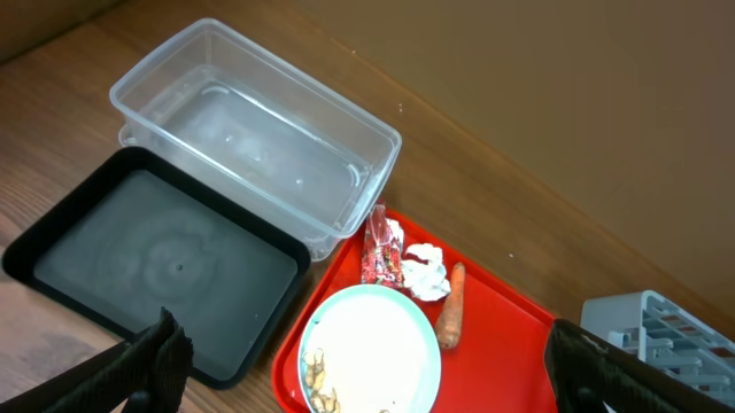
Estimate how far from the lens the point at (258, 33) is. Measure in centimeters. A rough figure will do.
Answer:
~65 centimeters
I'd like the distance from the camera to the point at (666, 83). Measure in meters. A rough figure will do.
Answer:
~0.50 meters
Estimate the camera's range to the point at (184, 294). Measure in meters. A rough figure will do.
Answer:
~0.43 meters
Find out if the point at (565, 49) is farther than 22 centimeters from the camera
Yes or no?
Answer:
yes
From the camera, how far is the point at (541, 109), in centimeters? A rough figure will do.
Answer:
~61 centimeters
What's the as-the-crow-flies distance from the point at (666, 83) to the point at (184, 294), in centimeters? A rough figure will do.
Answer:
~68 centimeters
